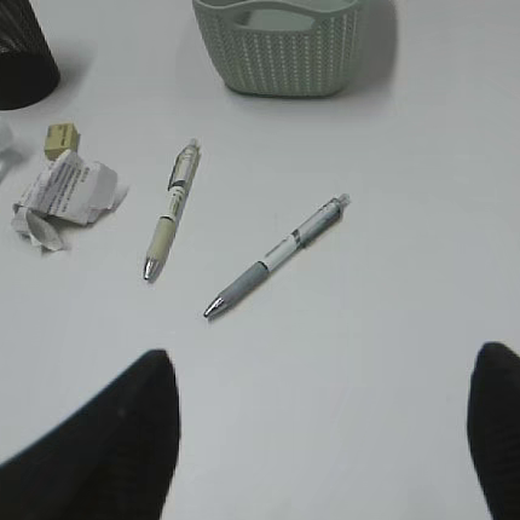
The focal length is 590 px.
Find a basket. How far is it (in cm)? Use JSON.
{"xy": [270, 47], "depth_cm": 48.3}
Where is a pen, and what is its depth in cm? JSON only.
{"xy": [328, 214], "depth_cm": 43.6}
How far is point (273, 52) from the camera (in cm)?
48.7
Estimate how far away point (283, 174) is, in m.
0.474
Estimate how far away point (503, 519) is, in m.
0.104
